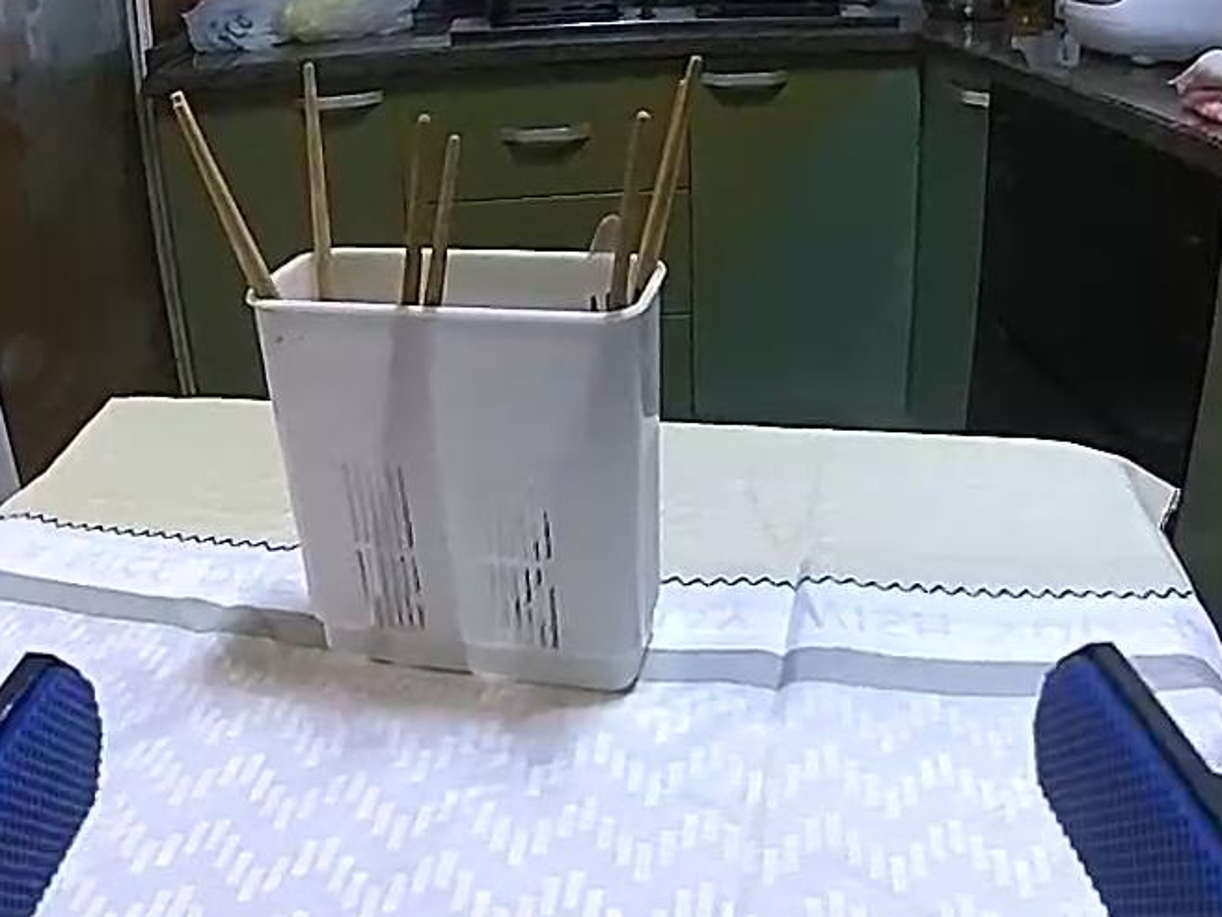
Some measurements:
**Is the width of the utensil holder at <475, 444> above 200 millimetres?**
No.

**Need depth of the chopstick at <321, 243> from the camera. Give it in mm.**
447 millimetres.

